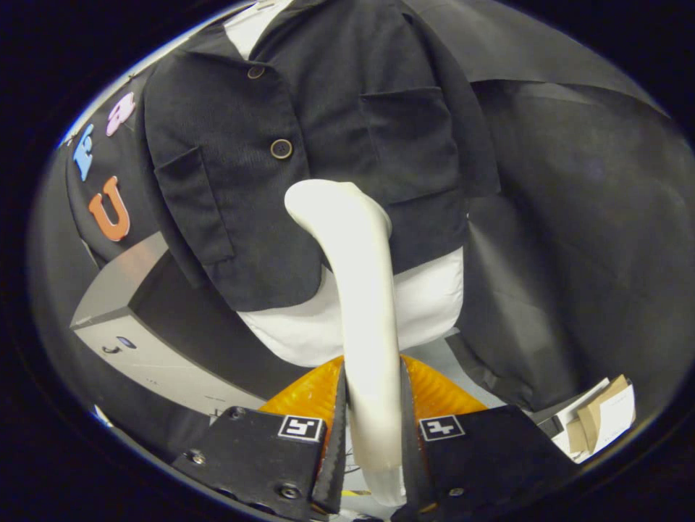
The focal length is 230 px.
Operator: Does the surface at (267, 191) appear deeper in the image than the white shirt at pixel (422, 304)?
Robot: no
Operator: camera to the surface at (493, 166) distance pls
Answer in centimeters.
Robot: 25.0 centimeters
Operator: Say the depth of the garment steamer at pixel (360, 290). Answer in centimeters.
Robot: 12.7 centimeters
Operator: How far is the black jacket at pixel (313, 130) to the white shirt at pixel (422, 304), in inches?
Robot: 10.9 inches
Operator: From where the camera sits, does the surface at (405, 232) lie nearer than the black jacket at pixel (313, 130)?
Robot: no
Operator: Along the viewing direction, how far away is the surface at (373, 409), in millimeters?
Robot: 95 millimeters
